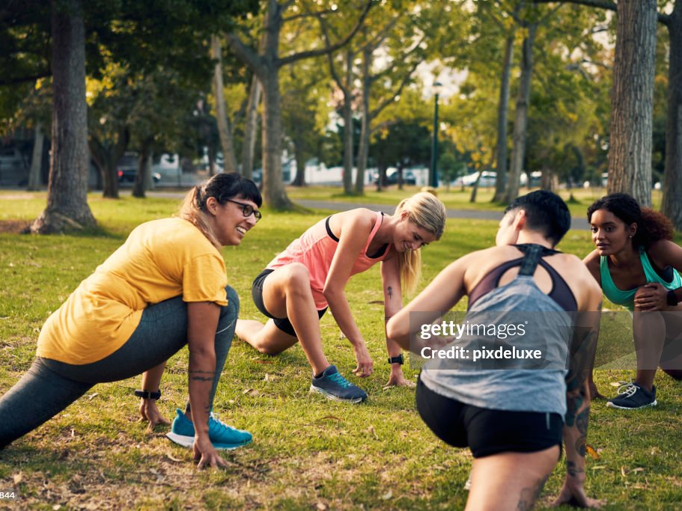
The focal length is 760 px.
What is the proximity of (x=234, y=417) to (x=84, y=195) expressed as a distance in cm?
1155

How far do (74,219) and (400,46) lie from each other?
23.1 metres

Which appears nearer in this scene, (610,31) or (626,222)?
(626,222)

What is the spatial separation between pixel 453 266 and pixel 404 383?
267cm

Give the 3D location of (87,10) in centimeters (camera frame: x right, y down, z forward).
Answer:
(-476, -461, 1417)

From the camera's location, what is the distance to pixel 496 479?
2.65 meters

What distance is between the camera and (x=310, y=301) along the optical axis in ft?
16.6

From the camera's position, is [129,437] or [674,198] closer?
[129,437]

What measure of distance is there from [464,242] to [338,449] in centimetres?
1208

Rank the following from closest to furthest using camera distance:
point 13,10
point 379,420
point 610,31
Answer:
point 379,420 < point 13,10 < point 610,31

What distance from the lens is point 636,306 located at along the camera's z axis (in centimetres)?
517

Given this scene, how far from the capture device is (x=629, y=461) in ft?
13.4

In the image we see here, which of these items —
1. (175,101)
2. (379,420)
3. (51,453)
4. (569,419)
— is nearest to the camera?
(569,419)

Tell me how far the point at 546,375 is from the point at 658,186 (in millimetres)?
64336

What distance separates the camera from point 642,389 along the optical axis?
5107 mm

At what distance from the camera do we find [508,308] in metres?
2.73

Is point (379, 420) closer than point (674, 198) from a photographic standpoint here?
Yes

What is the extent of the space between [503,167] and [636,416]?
95.2ft

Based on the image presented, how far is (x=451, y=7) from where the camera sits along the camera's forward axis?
1172 inches

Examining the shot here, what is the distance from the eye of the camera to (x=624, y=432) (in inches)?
181

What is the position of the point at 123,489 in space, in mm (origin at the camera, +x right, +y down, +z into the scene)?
(-1025, 1102, 3552)

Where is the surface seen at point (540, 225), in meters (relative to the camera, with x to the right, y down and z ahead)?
(0.77, -0.12, 2.94)

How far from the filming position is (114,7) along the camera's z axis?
1389 cm
